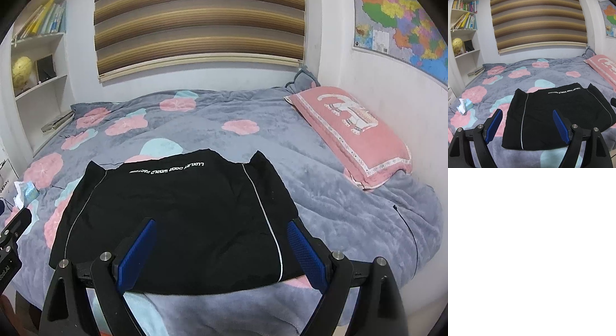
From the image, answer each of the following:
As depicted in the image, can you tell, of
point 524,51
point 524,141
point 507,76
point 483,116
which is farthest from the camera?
point 524,51

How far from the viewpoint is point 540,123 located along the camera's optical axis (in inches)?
10.61

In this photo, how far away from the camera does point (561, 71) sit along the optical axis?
816 mm

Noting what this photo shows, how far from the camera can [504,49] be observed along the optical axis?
105.7cm

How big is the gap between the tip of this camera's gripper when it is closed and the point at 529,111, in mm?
220

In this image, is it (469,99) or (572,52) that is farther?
(572,52)

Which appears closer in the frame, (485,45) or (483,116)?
(483,116)

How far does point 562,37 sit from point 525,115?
1112mm

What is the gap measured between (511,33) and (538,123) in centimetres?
113.1

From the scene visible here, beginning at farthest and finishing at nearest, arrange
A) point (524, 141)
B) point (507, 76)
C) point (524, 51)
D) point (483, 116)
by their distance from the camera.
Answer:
point (524, 51) → point (507, 76) → point (483, 116) → point (524, 141)

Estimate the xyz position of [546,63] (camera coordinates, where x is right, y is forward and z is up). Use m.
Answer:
(0.193, 1.019, 0.275)

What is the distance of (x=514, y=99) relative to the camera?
1.331 feet

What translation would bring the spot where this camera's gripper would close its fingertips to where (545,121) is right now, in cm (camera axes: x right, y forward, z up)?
(5.6, 14.5, -10.1)

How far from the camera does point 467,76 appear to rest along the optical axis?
3.003 feet

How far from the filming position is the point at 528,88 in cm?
59.9

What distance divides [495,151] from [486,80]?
0.843m

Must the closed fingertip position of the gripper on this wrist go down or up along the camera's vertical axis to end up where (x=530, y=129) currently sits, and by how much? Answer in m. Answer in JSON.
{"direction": "down", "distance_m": 0.122}

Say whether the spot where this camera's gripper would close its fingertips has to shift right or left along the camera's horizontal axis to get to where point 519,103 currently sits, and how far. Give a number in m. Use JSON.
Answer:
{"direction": "left", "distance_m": 0.059}

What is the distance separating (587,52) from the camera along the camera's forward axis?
940 millimetres

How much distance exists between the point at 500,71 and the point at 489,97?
1.979ft

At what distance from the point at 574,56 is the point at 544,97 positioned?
104.9 centimetres

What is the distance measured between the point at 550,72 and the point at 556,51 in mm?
469

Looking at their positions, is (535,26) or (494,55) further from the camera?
(494,55)

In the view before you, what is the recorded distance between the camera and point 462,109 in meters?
0.367

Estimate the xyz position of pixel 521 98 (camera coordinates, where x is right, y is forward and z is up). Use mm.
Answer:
(-59, 432, -77)

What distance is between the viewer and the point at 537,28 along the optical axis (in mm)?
897

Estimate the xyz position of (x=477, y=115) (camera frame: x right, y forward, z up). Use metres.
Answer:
(-0.350, 0.393, -0.200)
